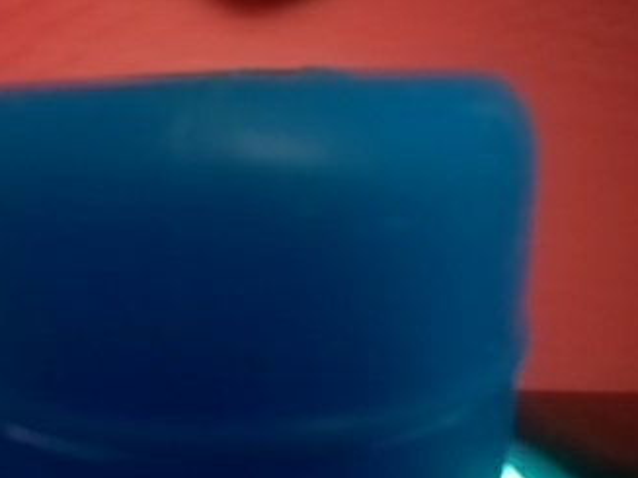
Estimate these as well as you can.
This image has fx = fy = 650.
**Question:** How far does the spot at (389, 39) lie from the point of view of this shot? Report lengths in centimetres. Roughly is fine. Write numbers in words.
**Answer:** seventeen centimetres

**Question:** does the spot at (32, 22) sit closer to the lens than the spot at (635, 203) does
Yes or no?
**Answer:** yes

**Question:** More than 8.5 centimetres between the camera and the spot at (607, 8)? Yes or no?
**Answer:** yes

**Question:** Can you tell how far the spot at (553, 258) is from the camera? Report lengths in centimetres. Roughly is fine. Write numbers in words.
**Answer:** seventeen centimetres

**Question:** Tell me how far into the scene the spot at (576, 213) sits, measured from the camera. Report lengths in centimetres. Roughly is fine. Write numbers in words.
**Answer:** seventeen centimetres

